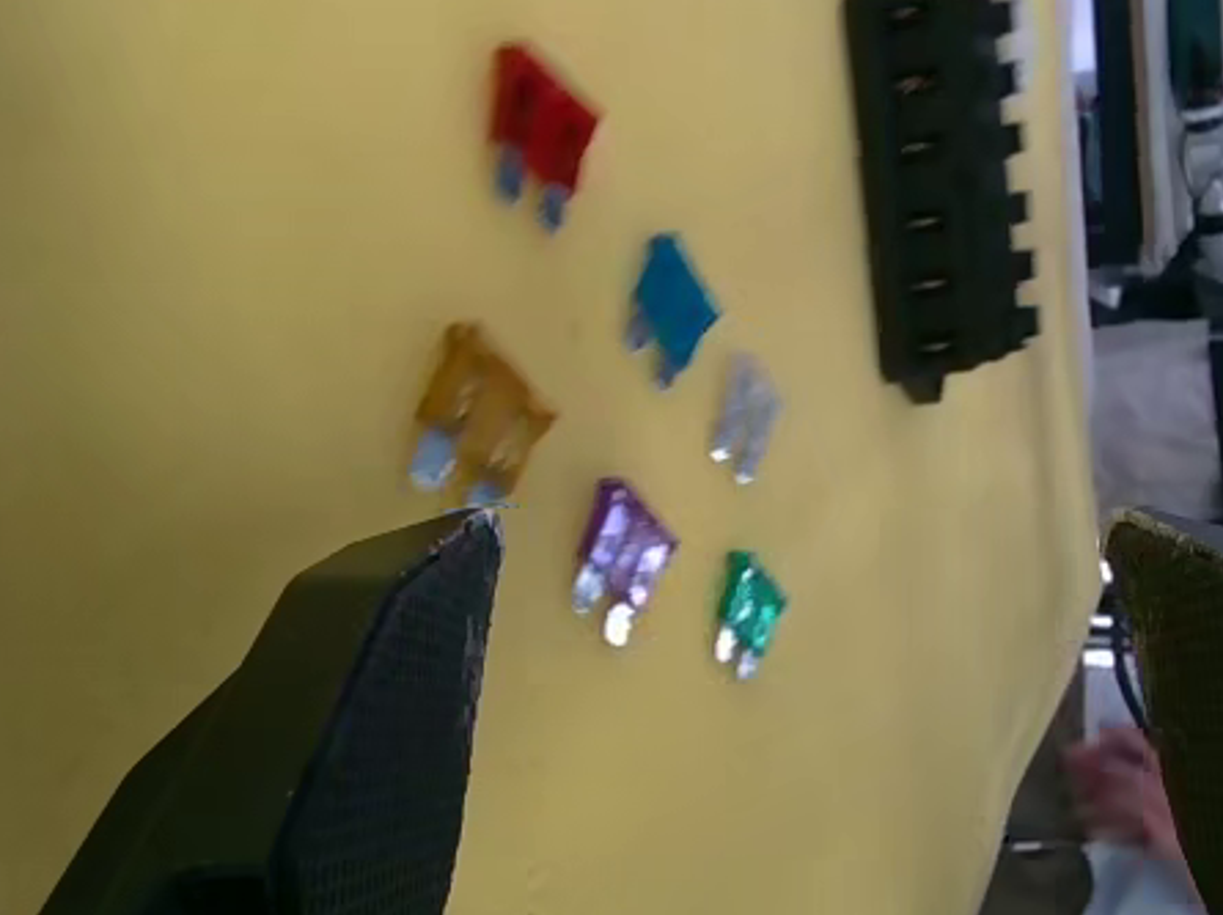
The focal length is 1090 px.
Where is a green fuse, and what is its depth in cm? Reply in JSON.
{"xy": [754, 603], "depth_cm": 19.1}
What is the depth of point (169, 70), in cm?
9.4
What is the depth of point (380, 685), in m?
0.07
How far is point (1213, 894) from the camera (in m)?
0.08
